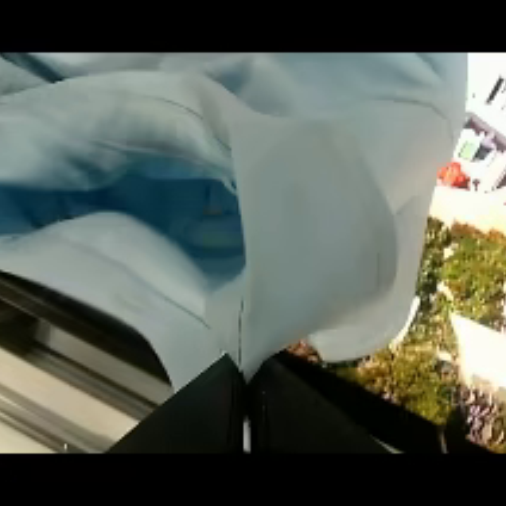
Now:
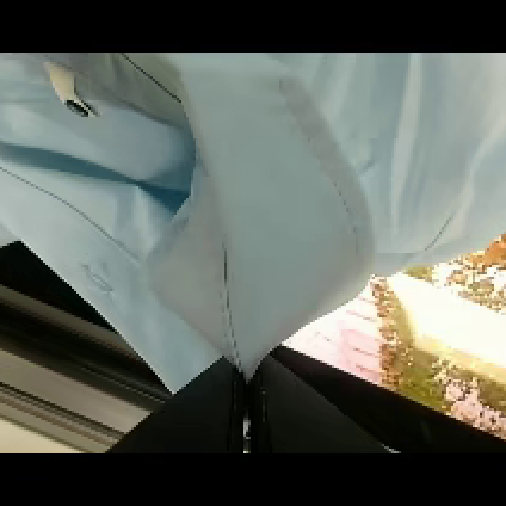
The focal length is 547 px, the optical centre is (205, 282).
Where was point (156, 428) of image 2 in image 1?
on the gripper
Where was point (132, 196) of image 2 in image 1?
[148, 232]
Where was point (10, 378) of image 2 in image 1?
[67, 361]
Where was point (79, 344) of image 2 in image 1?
[115, 338]
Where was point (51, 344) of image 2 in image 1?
[96, 337]
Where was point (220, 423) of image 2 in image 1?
on the gripper
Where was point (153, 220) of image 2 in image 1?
[160, 248]
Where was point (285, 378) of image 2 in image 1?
on the gripper
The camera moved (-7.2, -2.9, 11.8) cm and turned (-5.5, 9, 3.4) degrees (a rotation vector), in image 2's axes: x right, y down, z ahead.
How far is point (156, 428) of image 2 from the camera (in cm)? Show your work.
In image 1: it moves with the camera, so can't triangulate
Depth ≈ 11.0 cm
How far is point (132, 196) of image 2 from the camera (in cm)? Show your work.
In image 1: (148, 232)
Lens distortion: small
Corrected for the turn = (148, 232) rotated by (5.5, -9, -3.4) degrees = (53, 182)
Shift in x = 53 - 132 = -79 px
Pixels from centre = 53 - 205 = -152 px
Depth = (focal length × move right - pixels from centre × move ahead) / shift = (547 × (-7.2) - (-152) × 11.8) / (-79) = (-3938.4 - (-1793.6)) / (-79) = -2144.8 / (-79) = 27.1 cm
